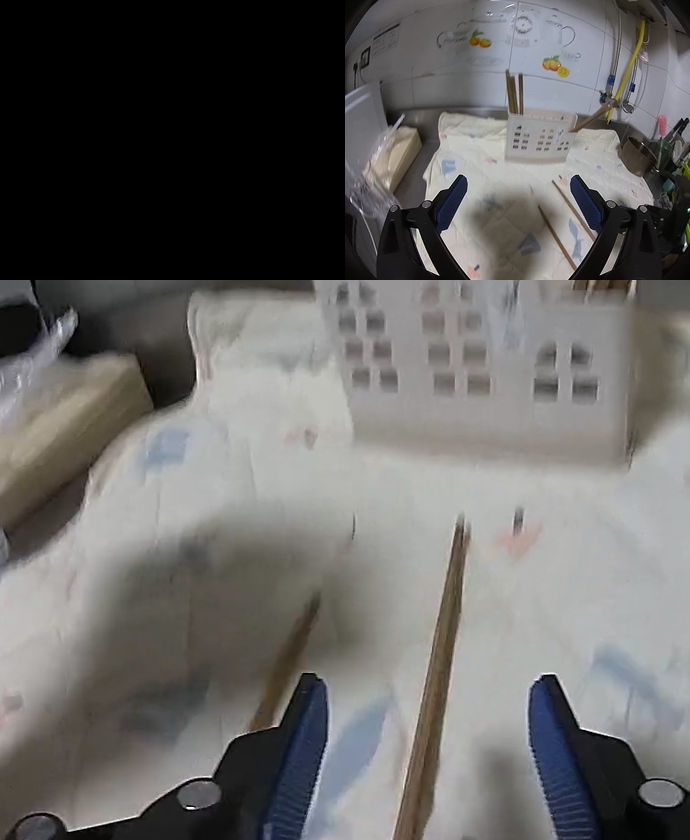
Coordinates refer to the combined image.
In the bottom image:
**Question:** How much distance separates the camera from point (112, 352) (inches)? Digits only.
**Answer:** 24.1

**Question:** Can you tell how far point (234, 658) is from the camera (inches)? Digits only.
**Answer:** 10.4

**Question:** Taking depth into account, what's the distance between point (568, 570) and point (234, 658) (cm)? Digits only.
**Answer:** 16.4

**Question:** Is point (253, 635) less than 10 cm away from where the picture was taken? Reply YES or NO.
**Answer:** NO.

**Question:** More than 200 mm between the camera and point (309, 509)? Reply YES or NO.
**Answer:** YES.

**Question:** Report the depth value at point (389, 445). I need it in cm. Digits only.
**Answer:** 37.6

